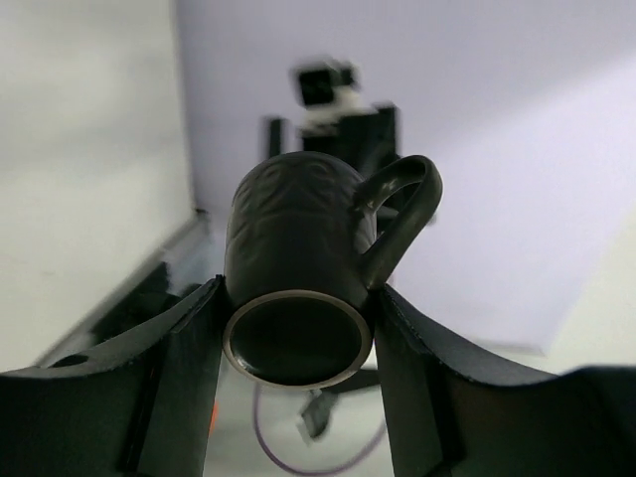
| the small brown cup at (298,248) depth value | 13 cm |
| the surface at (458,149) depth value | 73 cm |
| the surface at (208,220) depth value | 92 cm |
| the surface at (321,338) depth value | 13 cm |
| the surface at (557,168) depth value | 72 cm |
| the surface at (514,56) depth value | 64 cm |
